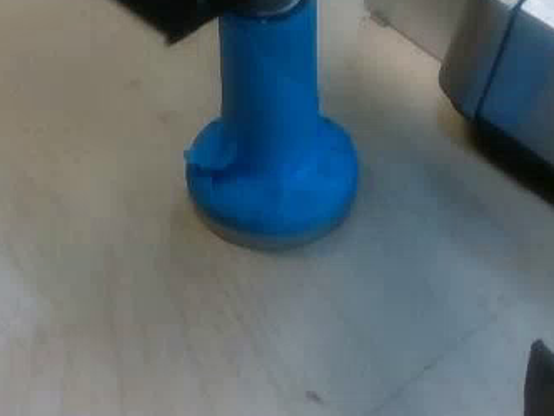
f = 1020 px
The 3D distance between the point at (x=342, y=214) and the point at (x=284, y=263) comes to two centimetres.
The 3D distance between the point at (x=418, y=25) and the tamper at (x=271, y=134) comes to ten centimetres.
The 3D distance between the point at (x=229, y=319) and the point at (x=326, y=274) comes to three centimetres.
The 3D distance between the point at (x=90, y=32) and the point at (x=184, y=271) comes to twelve centimetres.
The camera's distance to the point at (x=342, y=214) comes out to twenty-nine centimetres.
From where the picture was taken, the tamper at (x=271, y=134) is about twenty-seven centimetres away.
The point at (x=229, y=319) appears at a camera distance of twenty-seven centimetres.
